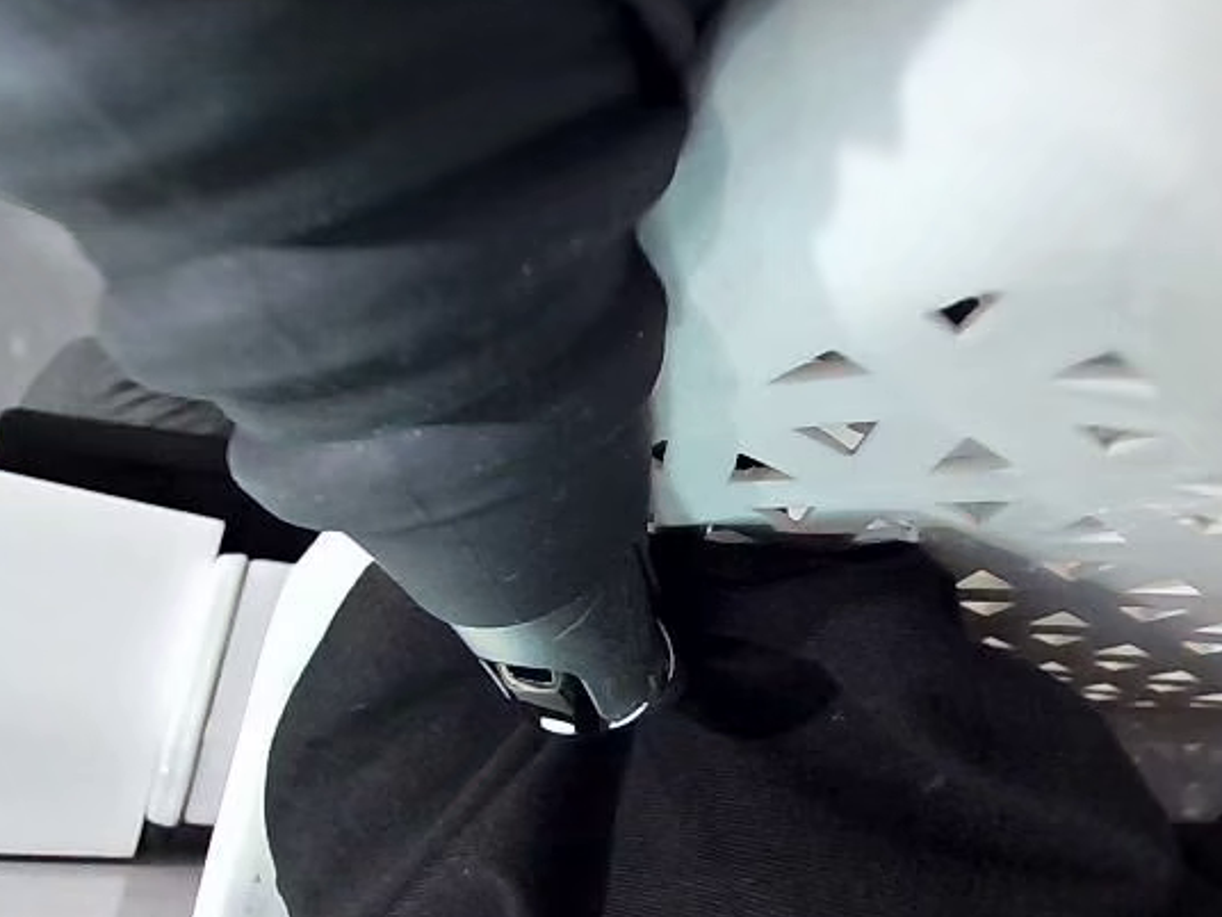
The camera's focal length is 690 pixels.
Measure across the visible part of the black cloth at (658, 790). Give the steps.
True span ≈ 15.4 cm
Endpoints: (267, 790), (1143, 790)
Apparent span = 1143 − 267 = 876 px
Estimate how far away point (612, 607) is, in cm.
8.2
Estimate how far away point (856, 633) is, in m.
0.097
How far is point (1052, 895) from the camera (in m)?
0.082
